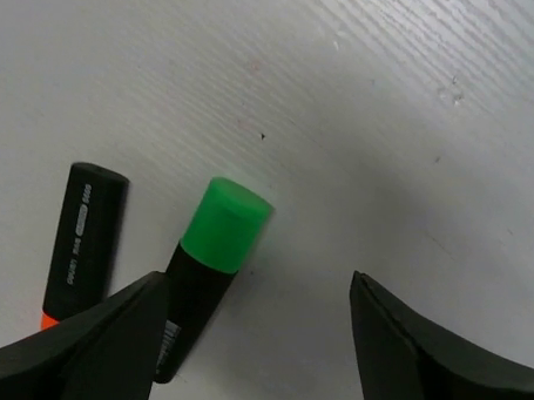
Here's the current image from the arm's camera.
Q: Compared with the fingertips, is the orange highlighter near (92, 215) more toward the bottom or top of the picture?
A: top
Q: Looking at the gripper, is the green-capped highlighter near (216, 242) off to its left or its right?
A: left
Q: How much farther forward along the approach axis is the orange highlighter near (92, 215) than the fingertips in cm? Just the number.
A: 4.6
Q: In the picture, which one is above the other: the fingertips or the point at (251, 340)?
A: the fingertips
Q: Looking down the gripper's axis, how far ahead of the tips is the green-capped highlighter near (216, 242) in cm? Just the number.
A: 3.1
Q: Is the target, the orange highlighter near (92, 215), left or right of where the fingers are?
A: left
